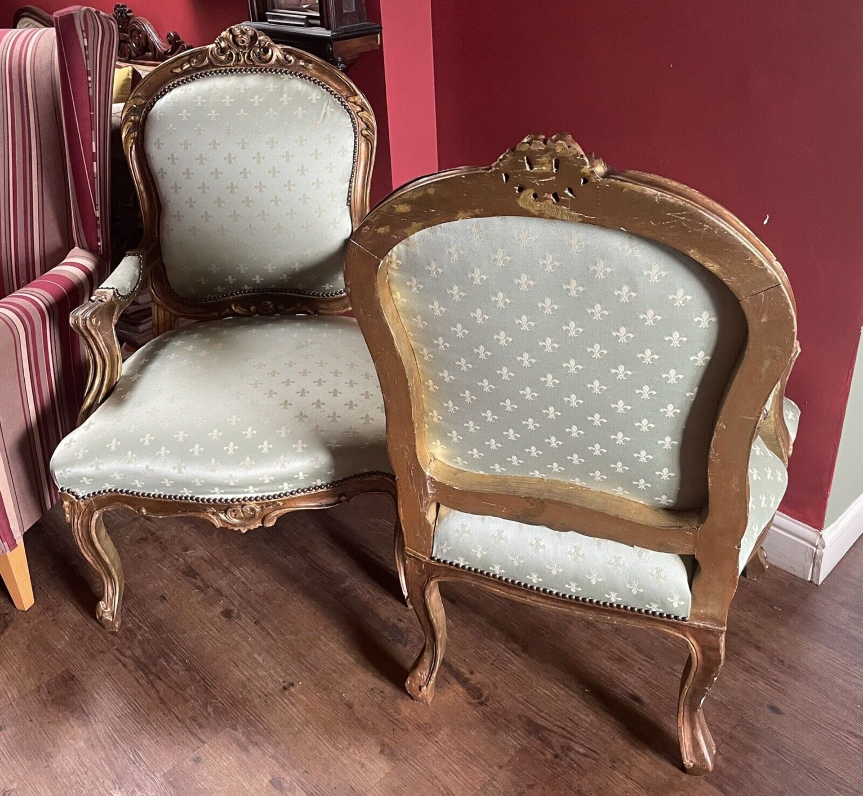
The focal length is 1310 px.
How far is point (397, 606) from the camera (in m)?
2.60
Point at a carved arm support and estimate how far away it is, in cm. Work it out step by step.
Location: (104, 329)
Edge pixels: (79, 424), (126, 255)
Size in pixels = sqrt((126 - 79)^2 + (424 - 255)^2) = 175 px
Physical size: about 32.8 cm
Depth = focal length * physical size / size in pixels = 1310 * 32.8 / 175 = 245.5 cm
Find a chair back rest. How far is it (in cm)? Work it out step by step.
Location: (573, 349)
Edge pixels: (356, 232), (749, 446)
Size in pixels = sqrt((749 - 356)^2 + (446 - 232)^2) = 447 px
Physical size: about 60.7 cm
Depth = focal length * physical size / size in pixels = 1310 * 60.7 / 447 = 177.9 cm
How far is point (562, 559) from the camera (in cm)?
201.8
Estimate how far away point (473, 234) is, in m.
1.72
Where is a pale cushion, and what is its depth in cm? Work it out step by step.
Location: (568, 354)
Edge pixels: (389, 279), (713, 414)
Size in pixels = sqrt((713 - 389)^2 + (414 - 279)^2) = 351 px
Physical size: about 47.7 cm
Depth = focal length * physical size / size in pixels = 1310 * 47.7 / 351 = 178.0 cm
